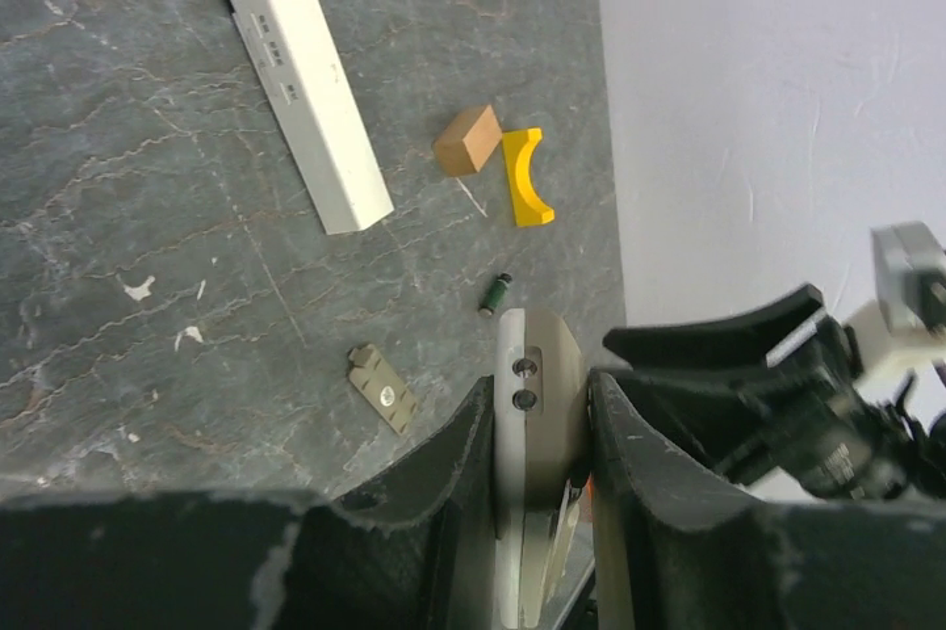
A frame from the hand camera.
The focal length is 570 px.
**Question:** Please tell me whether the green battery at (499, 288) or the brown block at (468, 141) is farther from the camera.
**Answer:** The green battery.

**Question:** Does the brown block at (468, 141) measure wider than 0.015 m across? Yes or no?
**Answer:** Yes.

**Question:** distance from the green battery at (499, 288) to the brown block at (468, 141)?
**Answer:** 11.8 cm.

